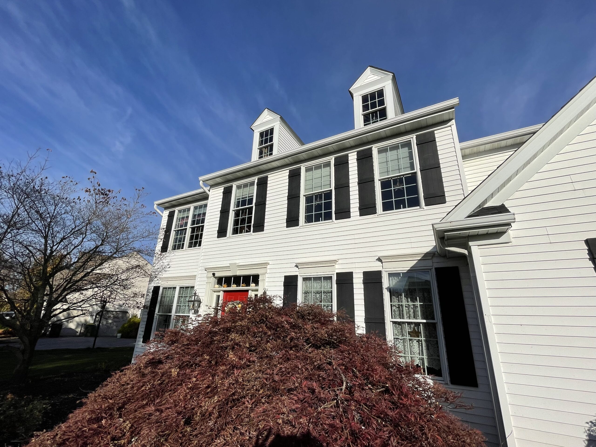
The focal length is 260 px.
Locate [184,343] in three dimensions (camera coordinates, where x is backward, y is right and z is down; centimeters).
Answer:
(-359, -159, 169)

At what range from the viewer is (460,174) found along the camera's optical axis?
589cm

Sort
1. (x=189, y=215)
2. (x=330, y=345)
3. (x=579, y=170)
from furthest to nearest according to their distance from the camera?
(x=189, y=215), (x=579, y=170), (x=330, y=345)

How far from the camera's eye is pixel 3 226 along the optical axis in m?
8.56

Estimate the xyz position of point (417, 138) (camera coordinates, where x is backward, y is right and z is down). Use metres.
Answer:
(-6.68, 3.13, -2.22)

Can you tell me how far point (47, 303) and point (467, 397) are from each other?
12.8 meters

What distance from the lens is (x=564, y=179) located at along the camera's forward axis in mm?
3947

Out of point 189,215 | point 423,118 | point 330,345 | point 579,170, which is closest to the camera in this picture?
point 330,345

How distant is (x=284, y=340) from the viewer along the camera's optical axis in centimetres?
332

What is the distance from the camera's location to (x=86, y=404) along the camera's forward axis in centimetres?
320

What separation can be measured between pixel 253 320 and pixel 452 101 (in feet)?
21.9

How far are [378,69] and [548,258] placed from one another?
745 cm

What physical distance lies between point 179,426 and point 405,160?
692 cm

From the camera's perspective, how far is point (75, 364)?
39.9 ft

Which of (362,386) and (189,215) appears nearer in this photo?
(362,386)

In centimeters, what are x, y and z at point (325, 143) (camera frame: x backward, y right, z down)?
(-772, 83, -243)

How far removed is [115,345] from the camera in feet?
70.8

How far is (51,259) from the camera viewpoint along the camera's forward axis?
9508 mm

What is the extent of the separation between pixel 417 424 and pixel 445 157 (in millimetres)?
5782

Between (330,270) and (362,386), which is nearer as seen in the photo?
(362,386)

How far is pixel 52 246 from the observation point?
944 centimetres

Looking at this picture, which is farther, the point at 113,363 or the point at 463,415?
the point at 113,363

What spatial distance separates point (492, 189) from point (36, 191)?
1364 cm
